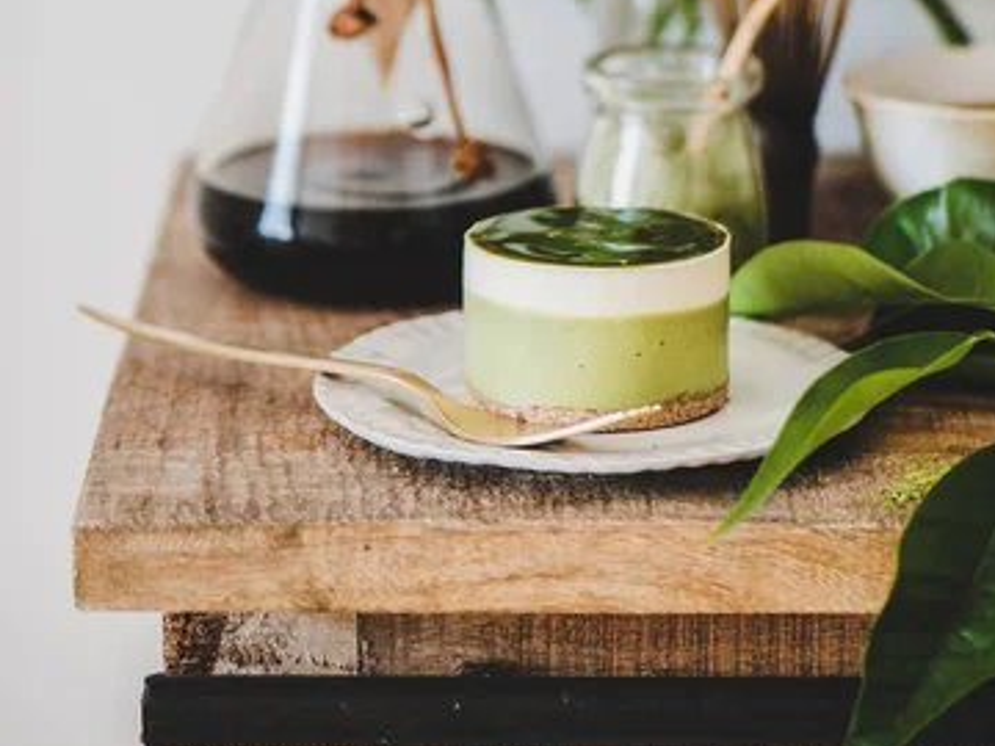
Query: From the camera, how far is the white ceramic plate? (in centimeters) A rough figure will do.
Result: Roughly 89 cm.
Query: Compare the depth of the gold spoon and the bamboo whisk. Which is farther?
Result: The bamboo whisk is further away.
